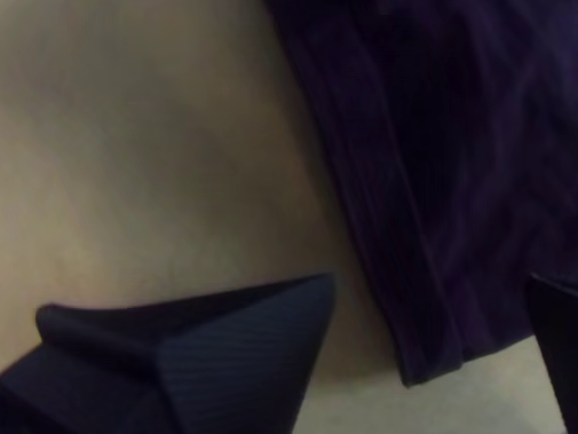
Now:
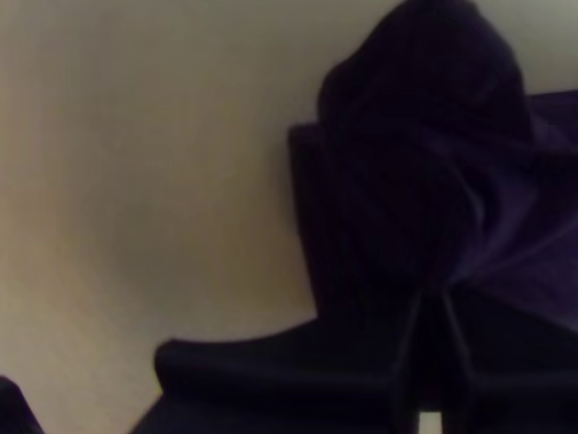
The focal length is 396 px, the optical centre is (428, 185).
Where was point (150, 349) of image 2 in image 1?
[34, 2]
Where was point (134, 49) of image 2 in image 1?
out of view
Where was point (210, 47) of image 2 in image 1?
out of view
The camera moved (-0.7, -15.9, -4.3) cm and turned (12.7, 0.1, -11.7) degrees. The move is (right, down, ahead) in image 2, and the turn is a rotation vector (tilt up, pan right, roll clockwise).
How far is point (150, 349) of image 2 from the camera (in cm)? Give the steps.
Same point in image 1: (34, 2)
Lens distortion: too large to triangulate
Depth: about 14.0 cm
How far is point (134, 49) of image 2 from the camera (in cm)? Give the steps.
Same point in image 1: out of view, so can't triangulate
Depth: about 14.5 cm
